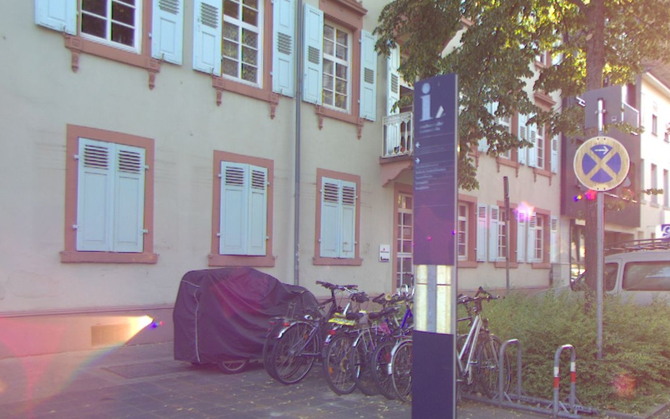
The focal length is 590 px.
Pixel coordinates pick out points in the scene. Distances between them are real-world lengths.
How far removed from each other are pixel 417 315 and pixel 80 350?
597cm

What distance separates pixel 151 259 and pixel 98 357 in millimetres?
2076

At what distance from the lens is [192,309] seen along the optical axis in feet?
23.0

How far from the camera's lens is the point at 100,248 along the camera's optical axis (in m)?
9.11

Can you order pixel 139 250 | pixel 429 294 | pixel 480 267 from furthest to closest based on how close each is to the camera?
pixel 480 267
pixel 139 250
pixel 429 294

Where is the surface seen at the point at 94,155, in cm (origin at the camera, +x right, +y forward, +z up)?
(-360, 910, 76)

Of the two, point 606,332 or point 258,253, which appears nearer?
point 606,332

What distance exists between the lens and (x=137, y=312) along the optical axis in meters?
9.44

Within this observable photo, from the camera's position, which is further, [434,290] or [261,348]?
[261,348]

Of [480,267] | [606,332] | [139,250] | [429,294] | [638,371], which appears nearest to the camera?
[429,294]

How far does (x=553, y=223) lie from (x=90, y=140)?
1645 centimetres

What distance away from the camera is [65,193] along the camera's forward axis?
8810mm

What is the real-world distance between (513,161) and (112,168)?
13.0 m

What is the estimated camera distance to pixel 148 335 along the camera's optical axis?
31.3 feet

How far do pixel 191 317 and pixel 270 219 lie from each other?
15.2 feet

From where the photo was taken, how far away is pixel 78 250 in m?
8.89

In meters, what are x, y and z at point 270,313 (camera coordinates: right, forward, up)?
(-0.76, 6.93, -1.19)

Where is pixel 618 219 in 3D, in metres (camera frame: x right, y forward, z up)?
(12.70, 25.73, -0.43)

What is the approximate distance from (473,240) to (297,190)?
22.4ft

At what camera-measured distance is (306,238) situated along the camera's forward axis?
12.2 metres

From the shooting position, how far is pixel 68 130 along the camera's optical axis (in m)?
8.86

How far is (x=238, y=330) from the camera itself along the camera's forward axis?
751 centimetres

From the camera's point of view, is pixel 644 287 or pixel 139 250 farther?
pixel 644 287
